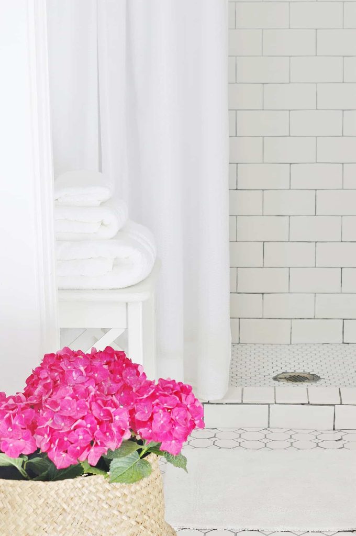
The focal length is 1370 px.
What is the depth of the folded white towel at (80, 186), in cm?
279.6
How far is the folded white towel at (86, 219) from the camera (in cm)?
278.4
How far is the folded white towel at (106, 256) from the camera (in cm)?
276.7
